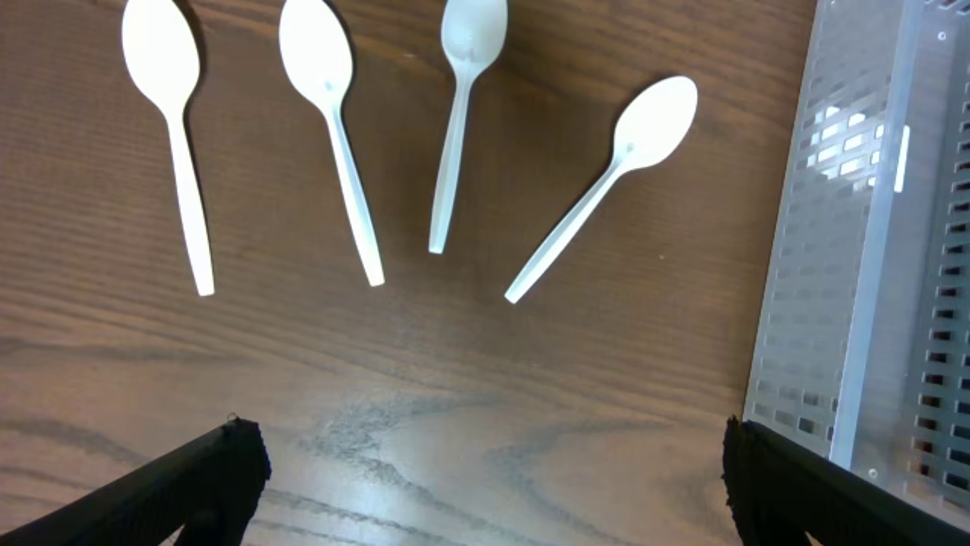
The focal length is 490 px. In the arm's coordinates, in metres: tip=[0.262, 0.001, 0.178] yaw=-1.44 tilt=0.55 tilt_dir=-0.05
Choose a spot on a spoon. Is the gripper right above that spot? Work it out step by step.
Spoon: pixel (655, 122)
Where the gripper would land: (449, 360)
Error right in the image ≈ 0.120 m
Error up in the image ≈ 0.143 m
Image right, in the arm's axes = (cos(yaw), sin(yaw)) = (cos(-1.44), sin(-1.44)) = (0.130, -0.991)
Image up, in the arm's axes = (-sin(yaw), cos(yaw)) = (0.991, 0.130)
Move = error right · image right + error up · image up = 0.120 · (0.130, -0.991) + 0.143 · (0.991, 0.130) = (0.157, -0.100) m
Goal = tip + move = (0.262, 0.001) + (0.157, -0.100) = (0.419, -0.099) m
Distance to move = √(0.157² + (-0.100)²) = 0.186 m
Lined up (within 0.02 m)? 0.186 ≥ 0.02, so no
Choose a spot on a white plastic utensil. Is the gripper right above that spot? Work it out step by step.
White plastic utensil: pixel (476, 28)
Where the gripper would land: (449, 360)
Error right in the image ≈ 0.011 m
Error up in the image ≈ 0.193 m
Image right, in the arm's axes = (cos(yaw), sin(yaw)) = (cos(-1.44), sin(-1.44)) = (0.130, -0.991)
Image up, in the arm's axes = (-sin(yaw), cos(yaw)) = (0.991, 0.130)
Move = error right · image right + error up · image up = 0.011 · (0.130, -0.991) + 0.193 · (0.991, 0.130) = (0.193, 0.014) m
Goal = tip + move = (0.262, 0.001) + (0.193, 0.014) = (0.455, 0.015) m
Distance to move = √(0.193² + 0.014²) = 0.194 m
Lined up (within 0.02 m)? 0.194 ≥ 0.02, so no
